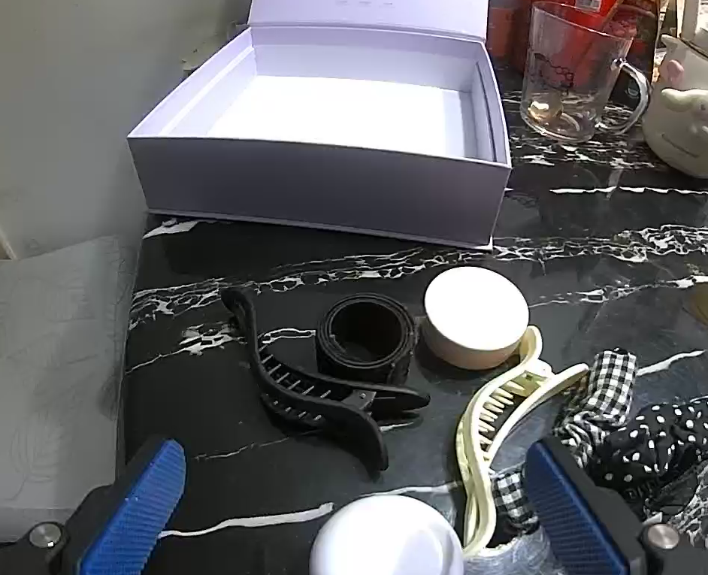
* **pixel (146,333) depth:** 22.6 centimeters.
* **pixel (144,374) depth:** 20.9 centimeters.
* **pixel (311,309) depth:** 23.7 centimeters.
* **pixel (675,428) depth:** 13.9 centimeters.
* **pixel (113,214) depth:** 72.1 centimeters.
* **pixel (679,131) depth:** 31.4 centimeters.
